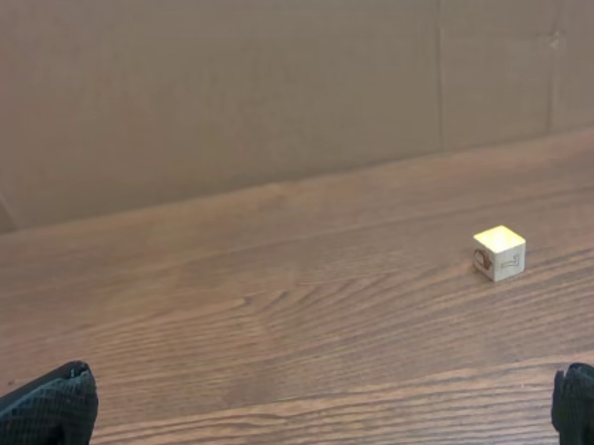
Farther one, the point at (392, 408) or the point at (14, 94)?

The point at (14, 94).

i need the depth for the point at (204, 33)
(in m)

0.557m.

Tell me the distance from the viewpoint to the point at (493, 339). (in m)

0.304m.

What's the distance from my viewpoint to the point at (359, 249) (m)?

0.440m.

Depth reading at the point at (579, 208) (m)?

0.420m.

